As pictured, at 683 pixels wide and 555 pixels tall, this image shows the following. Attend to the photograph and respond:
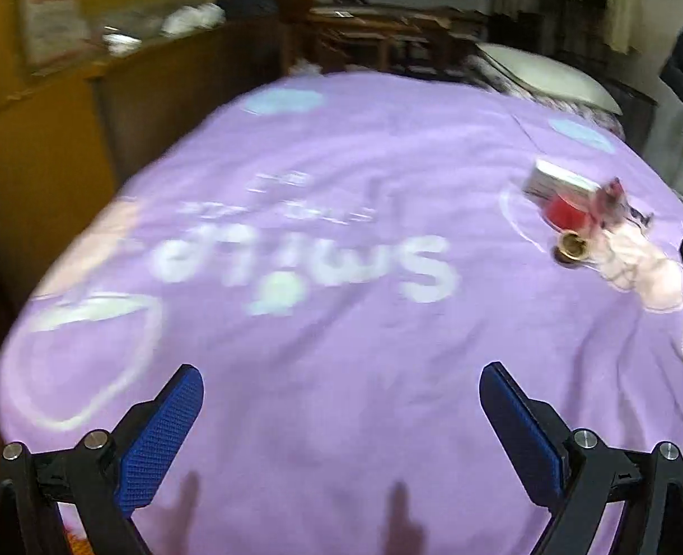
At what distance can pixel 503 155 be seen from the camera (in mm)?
411

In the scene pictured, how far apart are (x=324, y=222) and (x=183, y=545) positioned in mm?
264

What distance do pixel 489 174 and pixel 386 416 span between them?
1.015 ft

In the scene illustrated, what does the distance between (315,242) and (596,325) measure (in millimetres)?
239

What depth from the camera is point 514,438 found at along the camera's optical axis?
83 mm

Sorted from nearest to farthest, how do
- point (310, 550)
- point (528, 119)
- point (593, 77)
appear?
point (310, 550) < point (528, 119) < point (593, 77)

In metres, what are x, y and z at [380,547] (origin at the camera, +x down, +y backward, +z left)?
(0.131, -0.129, -0.019)

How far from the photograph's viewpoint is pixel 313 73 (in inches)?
44.58

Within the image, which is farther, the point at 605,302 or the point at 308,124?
the point at 308,124

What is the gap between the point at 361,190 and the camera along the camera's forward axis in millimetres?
335

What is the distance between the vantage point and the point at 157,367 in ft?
0.645

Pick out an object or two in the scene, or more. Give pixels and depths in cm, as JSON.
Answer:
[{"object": "purple bedspread", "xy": [319, 354], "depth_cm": 20.9}]

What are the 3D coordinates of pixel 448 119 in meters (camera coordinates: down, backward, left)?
(-0.256, -0.498, -0.174)

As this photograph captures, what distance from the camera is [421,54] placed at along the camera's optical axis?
2438 mm

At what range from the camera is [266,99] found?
574 mm

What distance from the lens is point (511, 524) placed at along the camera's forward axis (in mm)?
129

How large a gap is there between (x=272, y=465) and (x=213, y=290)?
0.134 metres

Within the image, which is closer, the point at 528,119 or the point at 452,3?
the point at 528,119
